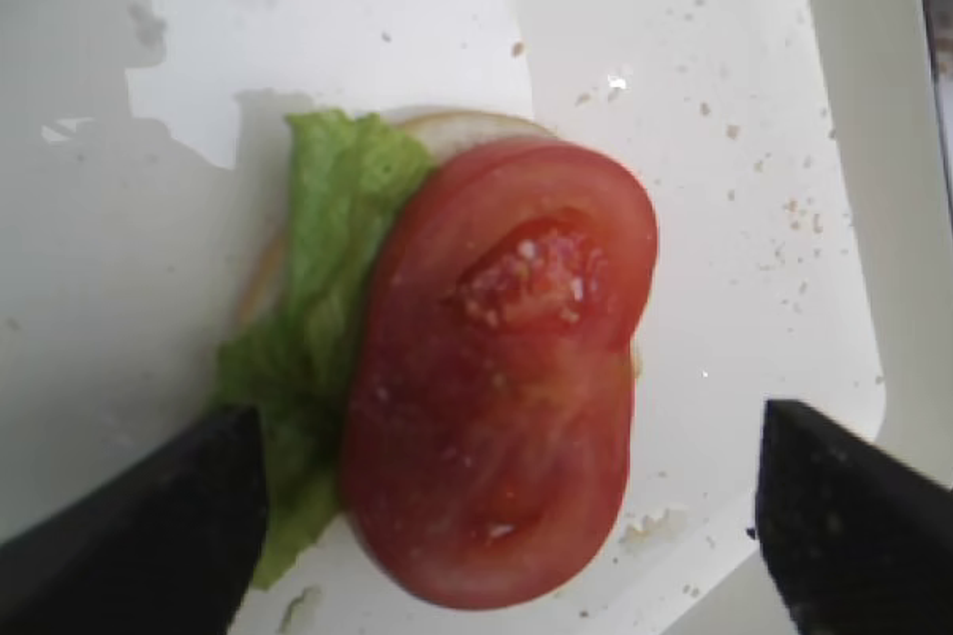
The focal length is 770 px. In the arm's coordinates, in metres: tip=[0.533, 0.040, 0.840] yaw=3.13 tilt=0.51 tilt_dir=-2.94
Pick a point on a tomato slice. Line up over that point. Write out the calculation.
Tomato slice: pixel (486, 448)
Spot straight below the gripper: (455, 407)
Gap right in the picture ≈ 0.006 m
Gap up in the picture ≈ -0.010 m
Picture right, in the arm's axes = (cos(yaw), sin(yaw)) = (cos(3.13), sin(3.13)) = (-1.000, 0.012)
Picture up, in the arm's axes = (-sin(yaw), cos(yaw)) = (-0.012, -1.000)
Move = gap right · picture right + gap up · picture up = 0.006 · (-1.000, 0.012) + (-0.010) · (-0.012, -1.000) = (-0.006, 0.010) m
New position = tip + move = (0.533, 0.040) + (-0.006, 0.010) = (0.527, 0.050) m
Length of the move = √((-0.006)² + 0.010²) = 0.012 m
Lined up before moving (within 0.02 m)? 0.012 < 0.02, so yes
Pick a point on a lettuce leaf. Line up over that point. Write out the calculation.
Lettuce leaf: pixel (356, 168)
Spot straight below the gripper: (455, 407)
Gap right in the picture ≈ -0.014 m
Gap up in the picture ≈ 0.043 m
Picture right, in the arm's axes = (cos(yaw), sin(yaw)) = (cos(3.13), sin(3.13)) = (-1.000, 0.012)
Picture up, in the arm's axes = (-sin(yaw), cos(yaw)) = (-0.012, -1.000)
Move = gap right · picture right + gap up · picture up = -0.014 · (-1.000, 0.012) + 0.043 · (-0.012, -1.000) = (0.013, -0.043) m
New position = tip + move = (0.533, 0.040) + (0.013, -0.043) = (0.546, -0.003) m
Length of the move = √(0.013² + (-0.043)²) = 0.045 m
Lined up before moving (within 0.02 m)? 0.045 ≥ 0.02, so no
